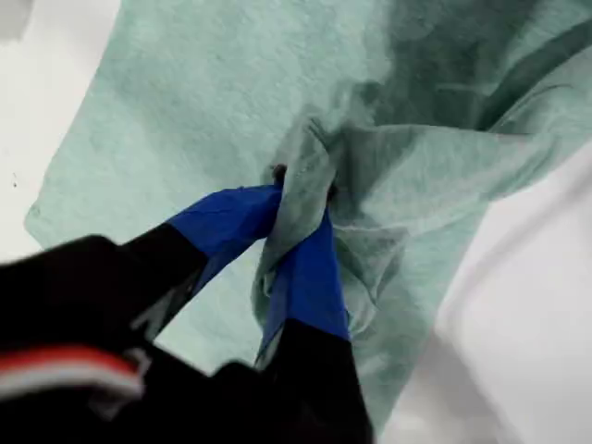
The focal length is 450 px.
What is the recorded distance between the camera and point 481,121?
157 mm

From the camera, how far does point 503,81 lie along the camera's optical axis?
15.2 cm

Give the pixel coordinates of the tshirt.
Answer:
[203,92]

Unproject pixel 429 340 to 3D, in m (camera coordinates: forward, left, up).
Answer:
(0.195, -0.059, -0.051)

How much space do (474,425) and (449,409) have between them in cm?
1.2

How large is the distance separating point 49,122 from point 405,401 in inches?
10.44

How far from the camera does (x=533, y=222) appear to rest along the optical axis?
0.558 ft

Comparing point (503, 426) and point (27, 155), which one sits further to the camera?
point (27, 155)

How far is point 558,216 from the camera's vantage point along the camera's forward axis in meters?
0.167

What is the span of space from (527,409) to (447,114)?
12.4 centimetres

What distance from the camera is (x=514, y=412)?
0.189 meters

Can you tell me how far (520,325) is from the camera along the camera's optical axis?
0.180 metres

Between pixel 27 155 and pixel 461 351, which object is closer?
pixel 461 351

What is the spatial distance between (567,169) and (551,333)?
0.063 metres

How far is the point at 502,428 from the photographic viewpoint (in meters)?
0.193

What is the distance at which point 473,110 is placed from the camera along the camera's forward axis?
0.518 feet

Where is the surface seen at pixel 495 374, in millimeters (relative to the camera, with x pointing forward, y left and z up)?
(188, -83, -62)

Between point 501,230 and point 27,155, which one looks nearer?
point 501,230
